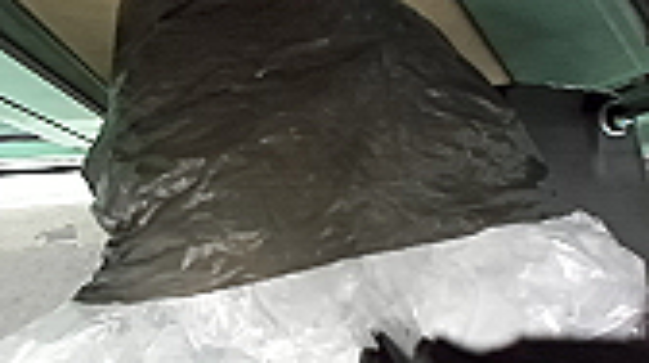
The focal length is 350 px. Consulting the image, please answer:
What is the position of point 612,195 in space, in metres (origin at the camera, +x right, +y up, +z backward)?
(0.423, -0.020, -0.515)

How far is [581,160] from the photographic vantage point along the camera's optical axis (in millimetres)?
518

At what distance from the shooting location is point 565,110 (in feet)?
1.69

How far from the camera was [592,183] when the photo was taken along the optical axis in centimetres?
52.2

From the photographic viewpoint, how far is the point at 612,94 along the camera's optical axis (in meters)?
0.48

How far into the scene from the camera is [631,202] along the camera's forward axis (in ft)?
1.70

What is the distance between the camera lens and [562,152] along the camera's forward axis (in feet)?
1.69

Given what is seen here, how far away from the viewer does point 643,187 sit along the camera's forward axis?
0.56 m

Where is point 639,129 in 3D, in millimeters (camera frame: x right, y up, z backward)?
(451, 74, -501)

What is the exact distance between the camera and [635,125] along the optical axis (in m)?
0.49

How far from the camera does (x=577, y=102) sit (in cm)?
51.3
